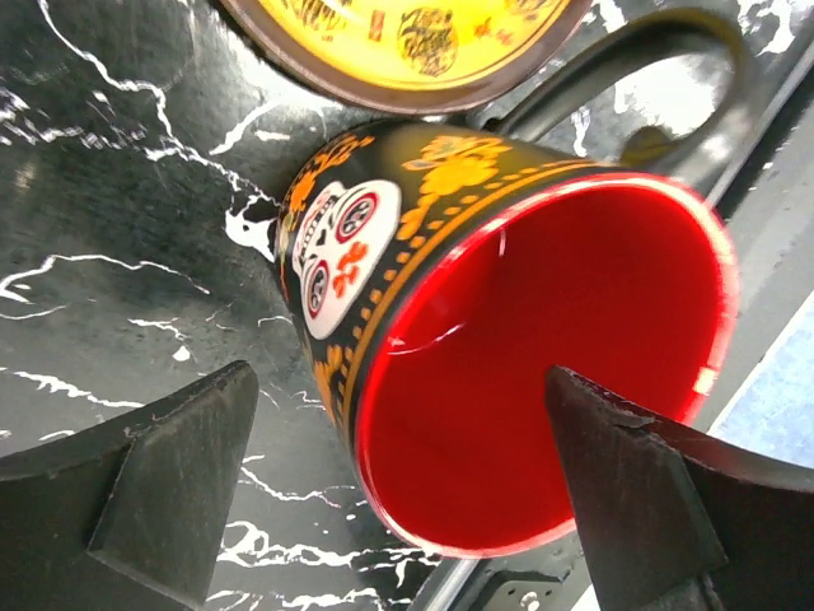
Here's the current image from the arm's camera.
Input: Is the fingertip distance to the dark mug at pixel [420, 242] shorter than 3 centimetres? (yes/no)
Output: no
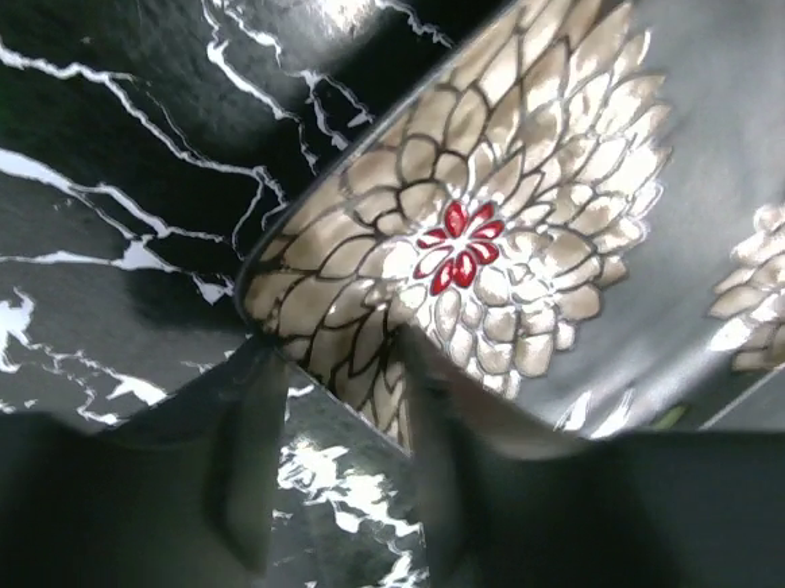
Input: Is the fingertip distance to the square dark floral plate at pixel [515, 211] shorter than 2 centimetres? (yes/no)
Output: no
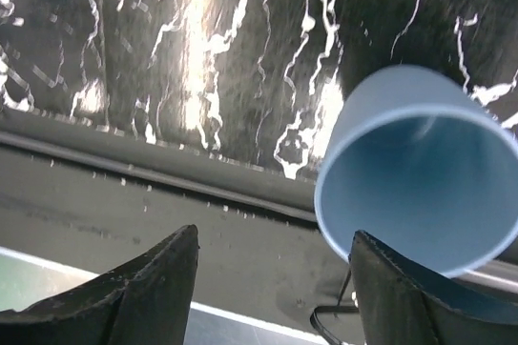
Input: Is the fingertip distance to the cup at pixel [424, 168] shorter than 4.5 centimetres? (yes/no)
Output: no
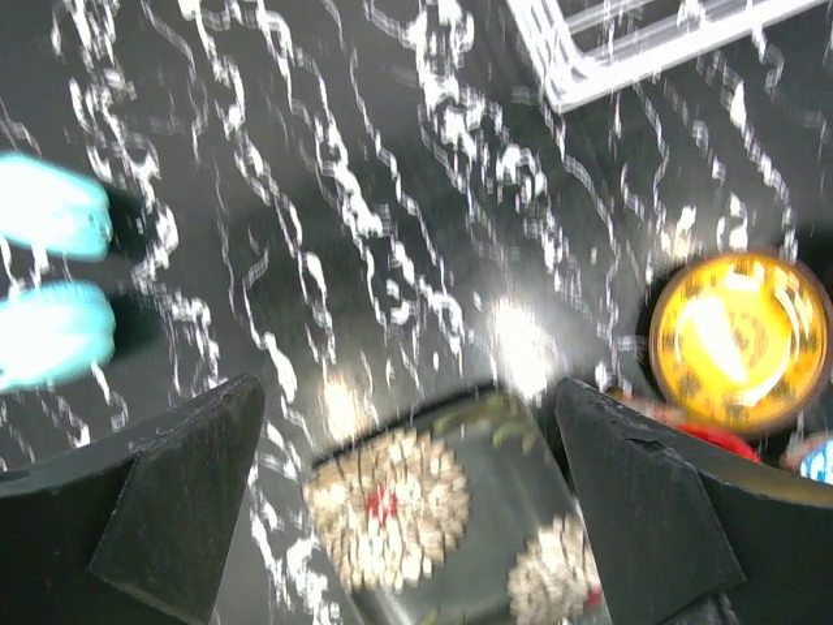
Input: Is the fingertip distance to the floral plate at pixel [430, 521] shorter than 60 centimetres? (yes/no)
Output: yes
